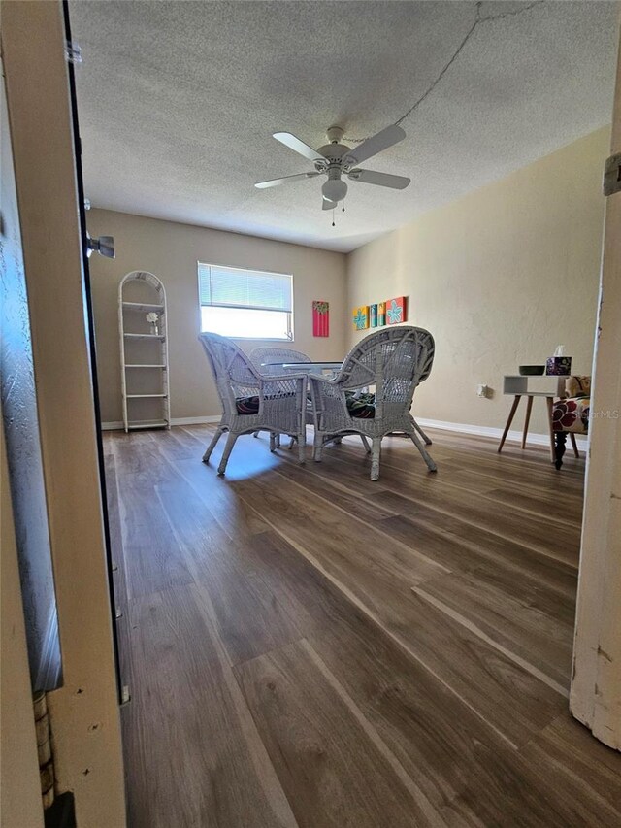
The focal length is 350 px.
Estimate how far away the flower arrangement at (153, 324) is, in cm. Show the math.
Edges: (152, 311), (152, 334)
Physical span ≈ 27.6 cm
Span in the image = 334 - 311 = 23 px
Distance = focal length × physical span / span in the image = 350 × 27.6 / 23 = 420.0 cm
